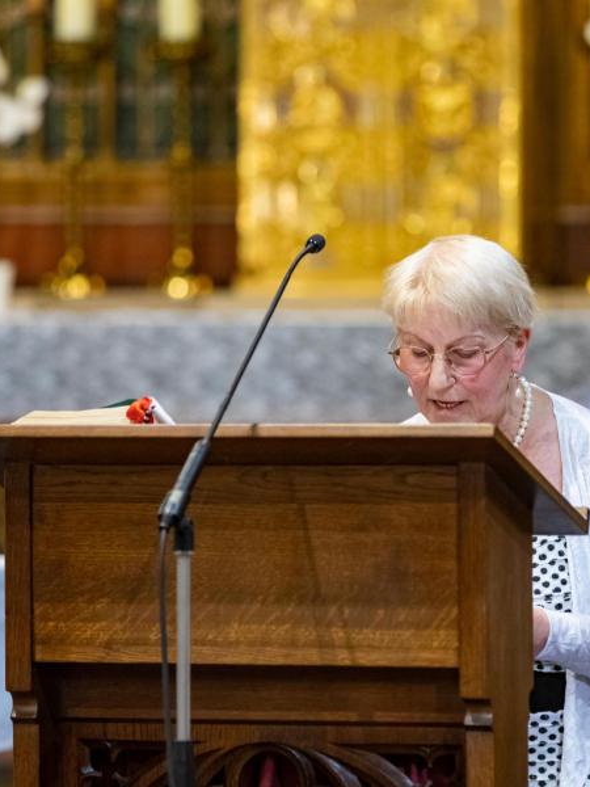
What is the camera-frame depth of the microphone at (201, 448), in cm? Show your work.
Edges: (316, 233), (161, 531)
Actual span across the line of sight ≈ 41.6 cm
Span in the image = √((316 − 161)² + (531 − 233)²) = 336 px
Focal length ≈ 3640 px
Depth = focal length × actual span / span in the image = 3640 × 41.6 / 336 = 450.7 cm
